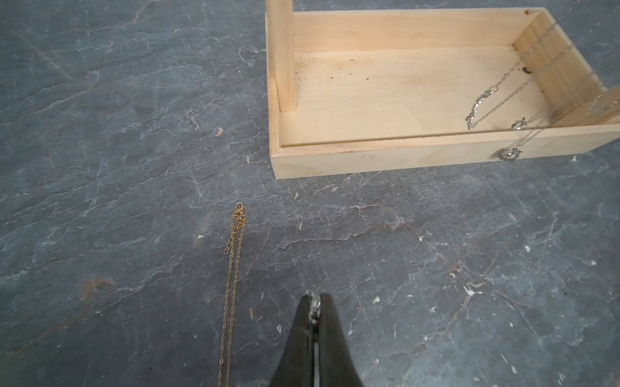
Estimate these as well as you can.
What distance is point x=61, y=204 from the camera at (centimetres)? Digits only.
17.0
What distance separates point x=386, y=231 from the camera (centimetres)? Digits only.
17.6
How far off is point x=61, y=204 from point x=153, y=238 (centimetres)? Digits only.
8.0
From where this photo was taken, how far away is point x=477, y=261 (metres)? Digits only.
0.171
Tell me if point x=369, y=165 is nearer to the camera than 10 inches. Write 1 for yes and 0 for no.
1
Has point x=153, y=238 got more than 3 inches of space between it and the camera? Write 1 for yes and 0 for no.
1
